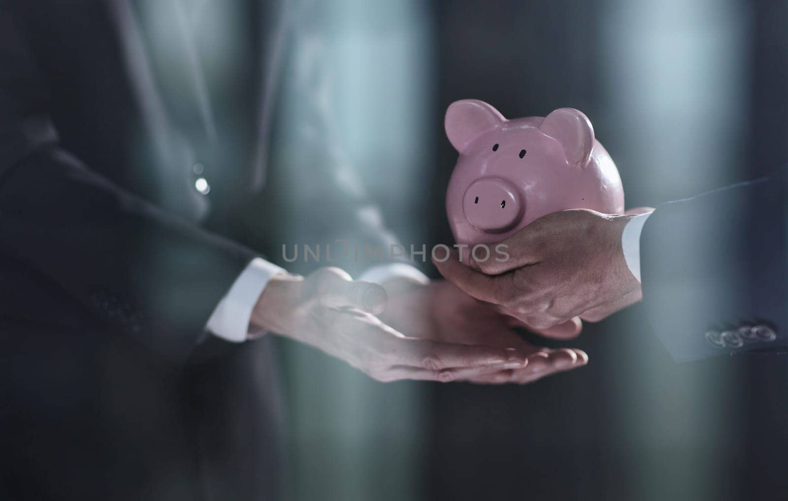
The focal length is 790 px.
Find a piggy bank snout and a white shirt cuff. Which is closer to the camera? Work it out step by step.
Piggy bank snout: pixel (492, 205), depth ≈ 42.9 cm
White shirt cuff: pixel (241, 302), depth ≈ 55.2 cm
Depths: 42.9 < 55.2
Closer: piggy bank snout
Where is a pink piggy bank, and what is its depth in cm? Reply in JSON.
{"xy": [522, 170], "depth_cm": 42.9}
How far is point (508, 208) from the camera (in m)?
0.43
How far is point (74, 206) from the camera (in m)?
0.57
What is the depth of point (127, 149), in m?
0.61
